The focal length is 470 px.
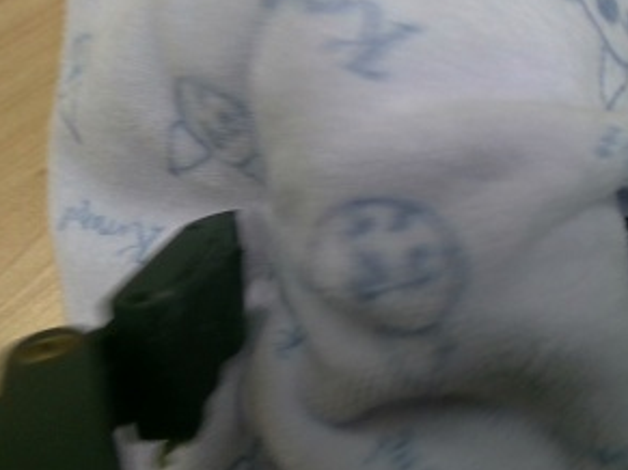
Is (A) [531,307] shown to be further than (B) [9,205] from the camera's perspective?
No

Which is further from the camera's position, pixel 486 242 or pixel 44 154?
pixel 44 154

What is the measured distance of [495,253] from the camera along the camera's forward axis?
70mm

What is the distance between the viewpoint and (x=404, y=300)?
7.3 cm

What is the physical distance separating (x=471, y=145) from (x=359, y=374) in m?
0.042

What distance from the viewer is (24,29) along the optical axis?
0.139 m

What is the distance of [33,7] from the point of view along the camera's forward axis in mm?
140

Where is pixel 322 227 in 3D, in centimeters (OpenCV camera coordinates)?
(0.2, -0.1, 7.5)

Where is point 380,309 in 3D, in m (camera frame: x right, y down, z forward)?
(0.011, 0.012, 0.074)

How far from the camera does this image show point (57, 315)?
0.437ft

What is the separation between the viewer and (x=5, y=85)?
138 mm

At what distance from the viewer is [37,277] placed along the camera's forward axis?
0.441ft

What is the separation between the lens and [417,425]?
3.22 inches

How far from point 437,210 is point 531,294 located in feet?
0.068

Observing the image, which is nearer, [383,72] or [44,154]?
[383,72]

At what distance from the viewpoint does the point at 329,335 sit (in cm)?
8.1

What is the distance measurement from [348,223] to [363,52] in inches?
1.04

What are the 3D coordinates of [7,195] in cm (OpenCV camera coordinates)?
(-8.2, -1.1, 13.6)

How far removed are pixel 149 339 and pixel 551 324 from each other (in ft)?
0.201

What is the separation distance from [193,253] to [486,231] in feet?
0.163
